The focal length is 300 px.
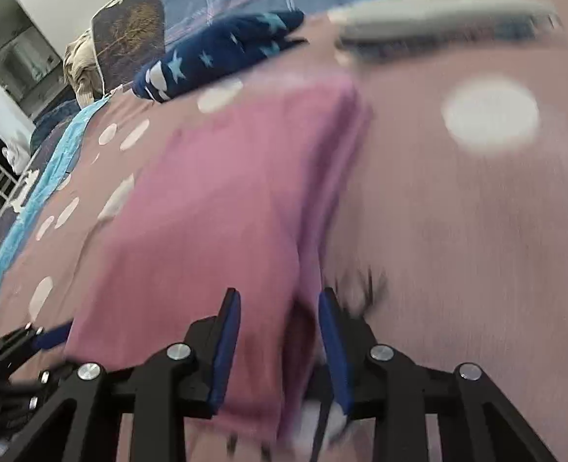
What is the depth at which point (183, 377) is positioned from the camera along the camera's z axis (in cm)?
7.2

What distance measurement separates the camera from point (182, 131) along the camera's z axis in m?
0.35

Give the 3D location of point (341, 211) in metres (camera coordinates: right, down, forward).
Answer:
(0.035, -0.011, 0.177)

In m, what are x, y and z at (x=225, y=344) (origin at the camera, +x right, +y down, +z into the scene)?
(-0.018, 0.036, 0.089)

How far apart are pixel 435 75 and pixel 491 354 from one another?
20.5cm

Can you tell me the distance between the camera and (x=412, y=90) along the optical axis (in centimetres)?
20.1

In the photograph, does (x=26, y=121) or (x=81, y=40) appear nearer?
(x=81, y=40)

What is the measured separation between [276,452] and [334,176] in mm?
164

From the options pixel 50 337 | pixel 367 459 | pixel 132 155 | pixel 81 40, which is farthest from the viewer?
pixel 81 40

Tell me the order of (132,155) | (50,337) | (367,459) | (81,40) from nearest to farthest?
(367,459) → (50,337) → (132,155) → (81,40)

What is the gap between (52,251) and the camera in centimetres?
36.9

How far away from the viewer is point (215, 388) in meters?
0.07

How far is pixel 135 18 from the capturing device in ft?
3.15

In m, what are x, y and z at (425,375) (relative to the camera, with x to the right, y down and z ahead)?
(0.037, 0.038, 0.066)

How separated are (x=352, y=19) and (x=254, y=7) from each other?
0.79 meters

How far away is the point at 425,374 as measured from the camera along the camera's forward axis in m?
0.07

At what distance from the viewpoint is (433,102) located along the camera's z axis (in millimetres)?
182

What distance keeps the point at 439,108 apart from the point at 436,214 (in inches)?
3.42

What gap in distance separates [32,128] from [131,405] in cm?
349.9

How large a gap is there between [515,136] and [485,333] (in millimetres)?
112

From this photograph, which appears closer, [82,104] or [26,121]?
[82,104]

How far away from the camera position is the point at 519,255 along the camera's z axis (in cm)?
10.7
